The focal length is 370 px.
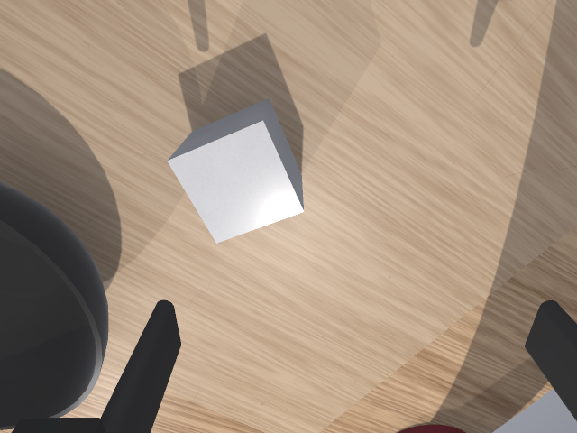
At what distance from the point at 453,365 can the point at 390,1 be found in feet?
0.844

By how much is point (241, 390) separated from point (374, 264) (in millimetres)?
157

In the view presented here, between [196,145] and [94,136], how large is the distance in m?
0.077

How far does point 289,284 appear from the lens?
0.252m

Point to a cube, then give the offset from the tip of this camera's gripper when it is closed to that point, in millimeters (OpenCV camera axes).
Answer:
(240,172), offset (-41, -52, 52)

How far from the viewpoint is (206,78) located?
190mm

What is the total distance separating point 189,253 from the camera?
24.1cm

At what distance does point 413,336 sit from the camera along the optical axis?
274mm

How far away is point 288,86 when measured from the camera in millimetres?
191

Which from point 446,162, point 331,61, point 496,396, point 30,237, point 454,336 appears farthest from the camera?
point 496,396

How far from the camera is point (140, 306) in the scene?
26.3 centimetres

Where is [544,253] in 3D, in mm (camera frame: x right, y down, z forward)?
(163, 24, 240)

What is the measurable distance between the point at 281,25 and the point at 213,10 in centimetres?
3.3

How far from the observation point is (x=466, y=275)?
0.813 feet

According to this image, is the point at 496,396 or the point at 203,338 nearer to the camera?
the point at 203,338

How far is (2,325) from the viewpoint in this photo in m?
0.255

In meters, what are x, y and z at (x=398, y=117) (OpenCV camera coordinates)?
(0.059, -0.052, 0.199)

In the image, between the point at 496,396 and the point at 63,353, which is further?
the point at 496,396
